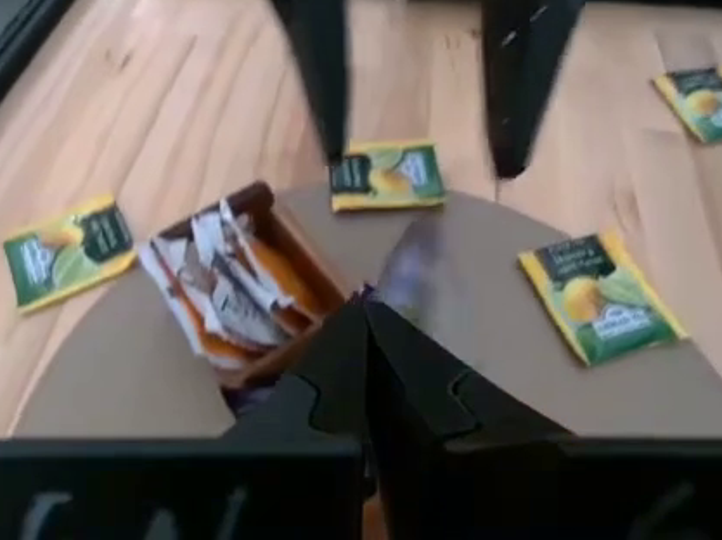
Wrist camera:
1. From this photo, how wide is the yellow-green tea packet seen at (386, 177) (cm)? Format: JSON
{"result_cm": 7.3}
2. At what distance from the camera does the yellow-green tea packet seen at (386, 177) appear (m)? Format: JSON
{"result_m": 0.384}
